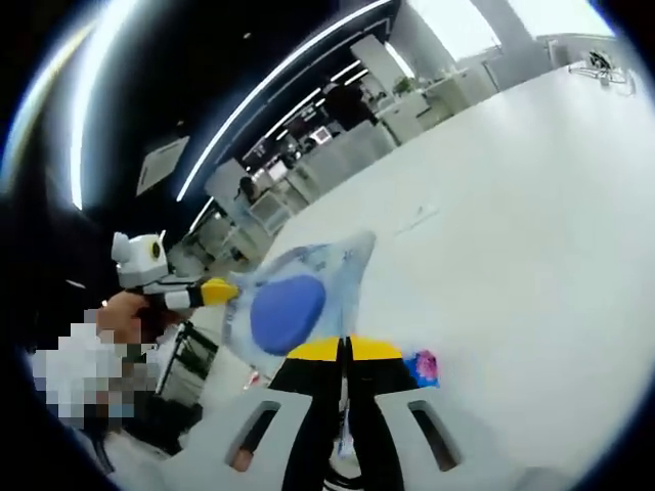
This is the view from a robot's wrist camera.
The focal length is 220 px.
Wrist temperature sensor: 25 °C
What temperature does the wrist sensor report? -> The wrist sensor reports 25 °C.
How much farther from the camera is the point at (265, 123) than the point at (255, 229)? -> ~3.4 feet
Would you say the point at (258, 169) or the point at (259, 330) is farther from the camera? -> The point at (258, 169)
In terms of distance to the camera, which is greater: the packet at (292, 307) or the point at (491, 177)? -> The point at (491, 177)
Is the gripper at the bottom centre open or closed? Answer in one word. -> Closed
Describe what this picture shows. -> A wide-angle view of an office shows a white table with a clear plastic bag and a blue rounded object on it, a yellow-tipped gripper in front, and another yellow-tipped device held by a person on the left.
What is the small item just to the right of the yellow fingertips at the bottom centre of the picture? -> It is a small blue item with a pink, flower-like design on it.
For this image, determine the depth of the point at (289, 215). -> ~9.6 feet
